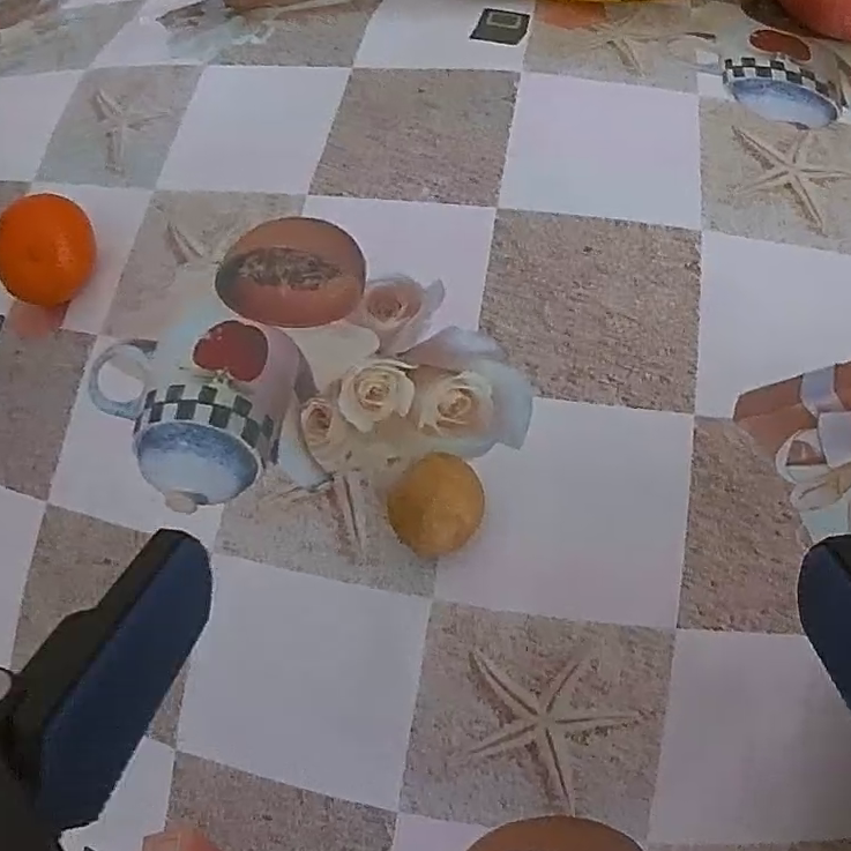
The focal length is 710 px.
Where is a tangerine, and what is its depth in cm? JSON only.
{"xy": [43, 249], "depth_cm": 20.6}
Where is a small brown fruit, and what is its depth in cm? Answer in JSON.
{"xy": [438, 504], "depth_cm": 17.5}
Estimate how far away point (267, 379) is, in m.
0.213
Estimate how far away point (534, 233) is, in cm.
22.8
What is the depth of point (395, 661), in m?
0.176
